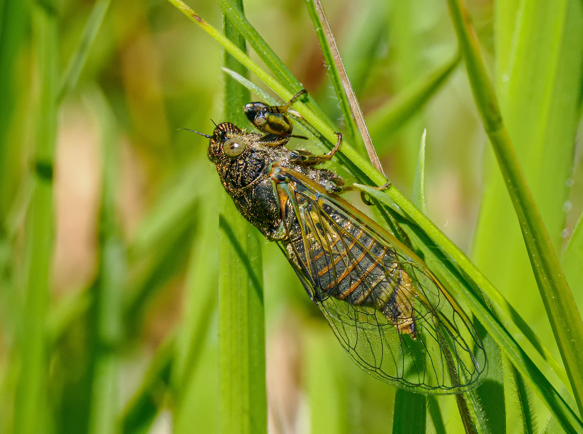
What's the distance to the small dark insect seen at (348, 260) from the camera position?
40 millimetres.

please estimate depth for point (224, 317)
34 millimetres.

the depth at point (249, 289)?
35 millimetres.

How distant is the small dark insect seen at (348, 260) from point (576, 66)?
18 millimetres.

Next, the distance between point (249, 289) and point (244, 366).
4 millimetres.

